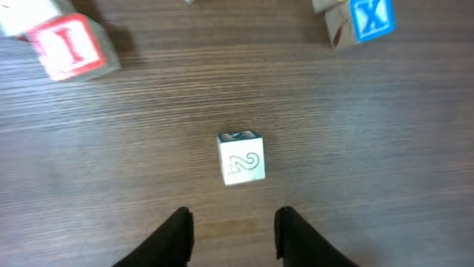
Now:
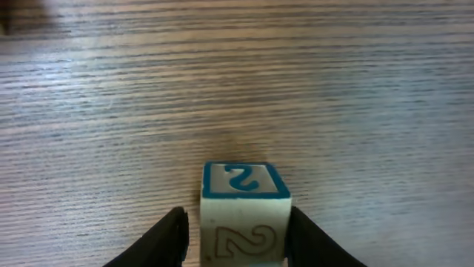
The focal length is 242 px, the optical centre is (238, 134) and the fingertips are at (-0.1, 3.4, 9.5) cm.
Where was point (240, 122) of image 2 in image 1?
[233, 110]
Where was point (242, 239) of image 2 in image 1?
[243, 161]
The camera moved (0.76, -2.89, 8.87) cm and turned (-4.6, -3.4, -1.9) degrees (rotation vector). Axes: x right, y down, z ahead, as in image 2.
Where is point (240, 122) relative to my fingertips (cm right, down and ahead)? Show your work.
Same point in image 1: (233, 110)
Lens distortion: small
Corrected for the turn = (233, 110) rotated by (4.6, 3.4, 1.9) degrees = (249, 90)
Parallax in y = 90 - 122 = -32 px
Pixels from centre = 90 - 134 = -44 px
Depth = (focal length * move down - pixels from centre * move ahead) / parallax = (242 * (-2.89) - (-44) * 8.87) / (-32) = (-699.38 - (-390.28)) / (-32) = -309.1 / (-32) = 9.7 cm
Right of the camera = (x - centre x) * depth / focal length = (240 - 238) * 9.7 / 242 = 0.1 cm
Down from the camera = (y - centre y) * depth / focal length = (122 - 134) * 9.7 / 242 = -0.5 cm
Offset = (right, down, depth) - fingertips = (0.1, -0.5, 9.7) - (-0.1, 3.4, 9.5) = (0.2, -3.9, 0.2) cm
Would closing now pinch that exact spot? no
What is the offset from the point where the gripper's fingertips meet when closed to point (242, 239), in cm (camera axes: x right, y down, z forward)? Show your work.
Same point in image 1: (243, 161)
Lens distortion: small
Corrected for the turn = (243, 161) rotated by (4.6, 3.4, 1.9) degrees = (257, 142)
Parallax in y = 142 - 239 = -97 px
Pixels from centre = 142 - 134 = 8 px
Depth = (focal length * move down - pixels from centre * move ahead) / parallax = (242 * (-2.89) - 8 * 8.87) / (-97) = (-699.38 - 70.96) / (-97) = -770.34 / (-97) = 7.9 cm
Right of the camera = (x - centre x) * depth / focal length = (242 - 238) * 7.9 / 242 = 0.1 cm
Down from the camera = (y - centre y) * depth / focal length = (239 - 134) * 7.9 / 242 = 3.4 cm
Offset = (right, down, depth) - fingertips = (0.1, 3.4, 7.9) - (-0.1, 3.4, 9.5) = (0.2, 0.0, -1.6) cm
Would closing now pinch that exact spot? yes
